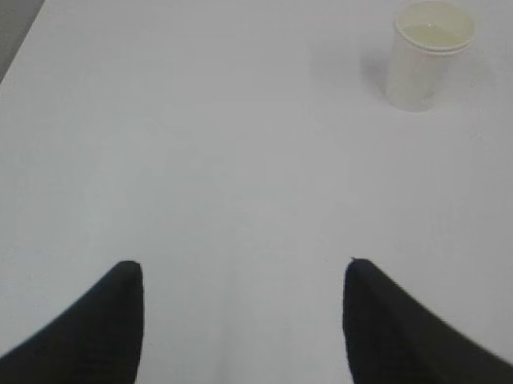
Let's figure out how wide the cup at [428, 55] is. Measure in centimetres. No need to be exact.
Answer:
5 centimetres
